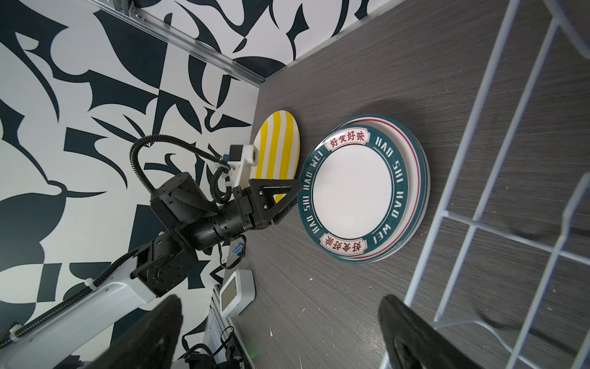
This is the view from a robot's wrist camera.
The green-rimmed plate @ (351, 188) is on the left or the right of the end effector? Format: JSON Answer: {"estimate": "right"}
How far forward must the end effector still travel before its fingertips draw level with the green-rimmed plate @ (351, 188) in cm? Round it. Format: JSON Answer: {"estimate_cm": 22}
